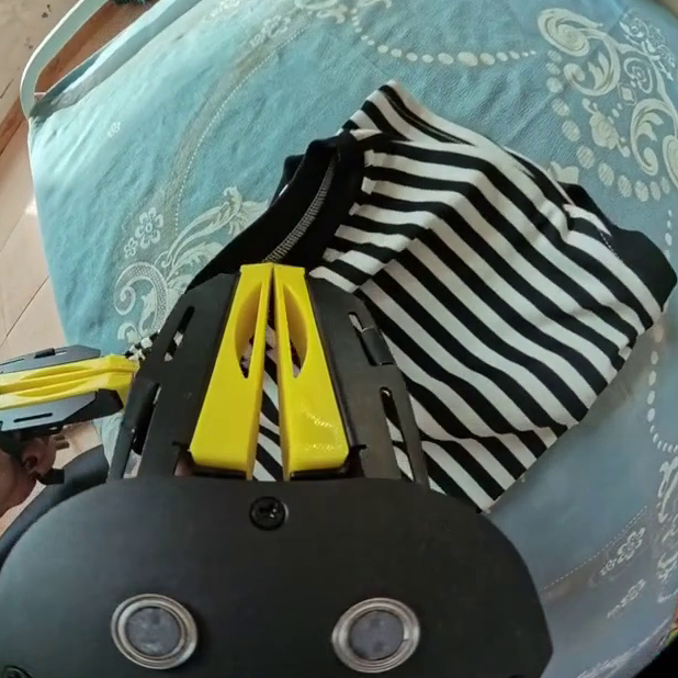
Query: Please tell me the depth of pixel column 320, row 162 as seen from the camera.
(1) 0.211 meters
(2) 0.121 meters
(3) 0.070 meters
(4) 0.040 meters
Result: (1)
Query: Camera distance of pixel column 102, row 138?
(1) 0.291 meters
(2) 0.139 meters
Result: (1)
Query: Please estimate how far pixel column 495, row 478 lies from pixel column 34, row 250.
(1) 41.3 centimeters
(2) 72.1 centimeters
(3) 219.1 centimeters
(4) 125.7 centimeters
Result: (3)
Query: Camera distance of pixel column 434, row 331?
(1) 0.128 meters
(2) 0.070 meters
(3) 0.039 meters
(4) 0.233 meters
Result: (4)
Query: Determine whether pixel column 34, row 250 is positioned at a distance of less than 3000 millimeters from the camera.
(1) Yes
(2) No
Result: (1)
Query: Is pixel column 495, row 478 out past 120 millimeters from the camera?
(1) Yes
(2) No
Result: (1)
